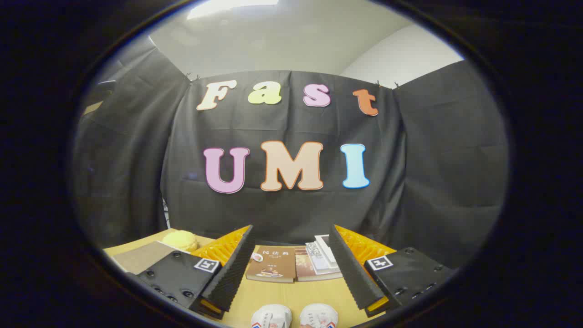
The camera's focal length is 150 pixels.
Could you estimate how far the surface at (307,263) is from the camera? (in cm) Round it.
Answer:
Roughly 47 centimeters.
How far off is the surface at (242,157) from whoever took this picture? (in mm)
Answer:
I'd estimate 884 millimeters.
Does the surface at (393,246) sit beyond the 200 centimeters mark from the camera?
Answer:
No
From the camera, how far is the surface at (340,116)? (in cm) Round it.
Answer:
Roughly 95 centimeters from the viewpoint.
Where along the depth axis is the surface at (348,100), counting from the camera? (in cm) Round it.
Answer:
It's 97 centimeters away.
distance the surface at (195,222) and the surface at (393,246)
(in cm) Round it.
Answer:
I get 137 centimeters.
